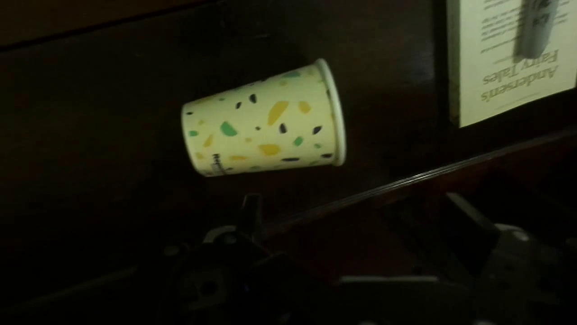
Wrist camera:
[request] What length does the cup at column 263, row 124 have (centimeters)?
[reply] About 11.0 cm.
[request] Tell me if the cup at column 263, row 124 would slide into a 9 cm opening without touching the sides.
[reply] yes
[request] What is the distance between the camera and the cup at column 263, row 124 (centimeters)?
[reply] Its depth is about 22.3 cm.
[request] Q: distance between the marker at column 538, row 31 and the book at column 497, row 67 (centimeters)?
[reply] Best guess: 4.0 cm.
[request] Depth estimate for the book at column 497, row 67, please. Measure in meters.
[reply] 0.313 m.
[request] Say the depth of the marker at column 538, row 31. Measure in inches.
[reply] I'd say 11.3 in.
